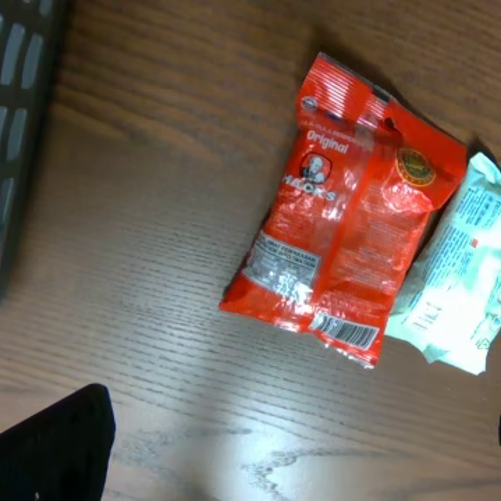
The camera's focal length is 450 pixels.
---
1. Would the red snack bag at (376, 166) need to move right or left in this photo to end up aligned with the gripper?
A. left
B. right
A
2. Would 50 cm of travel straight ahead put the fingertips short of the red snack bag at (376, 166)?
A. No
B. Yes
A
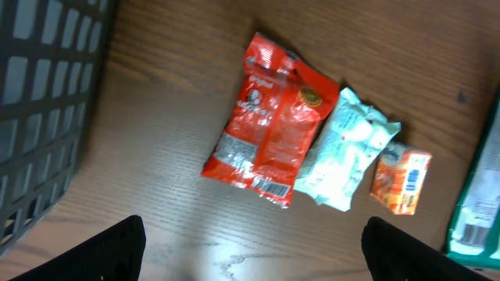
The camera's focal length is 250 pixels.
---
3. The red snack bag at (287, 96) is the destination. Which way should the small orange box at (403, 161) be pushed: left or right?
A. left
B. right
A
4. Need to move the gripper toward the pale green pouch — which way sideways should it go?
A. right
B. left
A
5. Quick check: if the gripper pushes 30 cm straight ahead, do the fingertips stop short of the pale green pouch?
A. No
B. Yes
A
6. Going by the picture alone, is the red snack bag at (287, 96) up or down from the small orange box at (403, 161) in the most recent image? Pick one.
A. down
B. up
B
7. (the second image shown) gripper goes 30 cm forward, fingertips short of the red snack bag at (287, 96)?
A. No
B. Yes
A
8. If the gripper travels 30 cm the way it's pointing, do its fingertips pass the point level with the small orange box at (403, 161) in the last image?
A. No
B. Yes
B
